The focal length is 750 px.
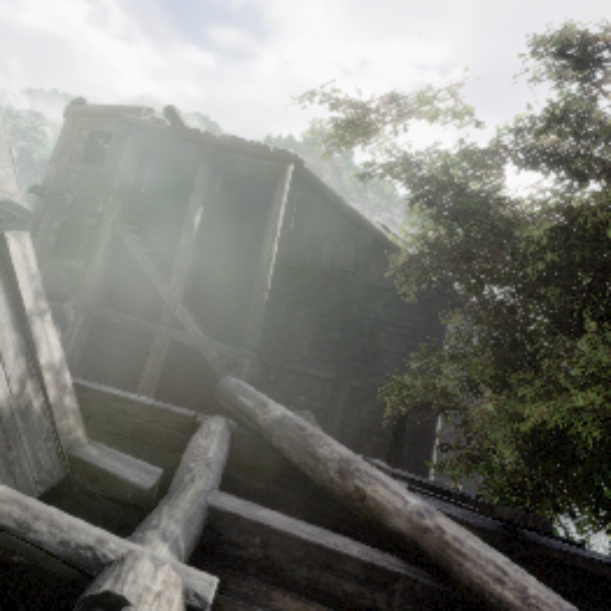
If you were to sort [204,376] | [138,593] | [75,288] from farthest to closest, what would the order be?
[204,376]
[75,288]
[138,593]

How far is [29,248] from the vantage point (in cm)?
626

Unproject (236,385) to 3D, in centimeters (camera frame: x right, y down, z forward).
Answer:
(-88, 89, 937)

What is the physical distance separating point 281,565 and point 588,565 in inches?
155

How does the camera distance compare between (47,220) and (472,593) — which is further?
(47,220)

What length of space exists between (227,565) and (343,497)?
5.06 ft

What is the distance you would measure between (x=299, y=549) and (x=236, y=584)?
0.54m

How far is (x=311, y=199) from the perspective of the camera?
75.6 feet

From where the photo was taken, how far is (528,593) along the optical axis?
5953mm

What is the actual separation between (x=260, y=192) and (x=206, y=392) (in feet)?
20.0

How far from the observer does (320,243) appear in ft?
75.4

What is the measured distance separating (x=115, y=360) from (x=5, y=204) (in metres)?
8.09

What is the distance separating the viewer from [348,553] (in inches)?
248

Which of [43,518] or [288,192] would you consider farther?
[288,192]

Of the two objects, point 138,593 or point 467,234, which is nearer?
point 138,593

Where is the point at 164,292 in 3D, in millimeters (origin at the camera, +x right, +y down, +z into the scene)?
(-3921, -405, 20599)

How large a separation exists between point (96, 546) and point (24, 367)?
183 cm

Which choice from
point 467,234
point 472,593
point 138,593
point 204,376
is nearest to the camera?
point 138,593

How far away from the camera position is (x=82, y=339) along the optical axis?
2048 centimetres

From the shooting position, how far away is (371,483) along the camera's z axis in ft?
23.9

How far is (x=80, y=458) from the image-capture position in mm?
6097

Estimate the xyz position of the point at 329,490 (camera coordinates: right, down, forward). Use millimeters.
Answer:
(159, 1632, 7678)

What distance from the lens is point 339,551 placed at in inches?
248
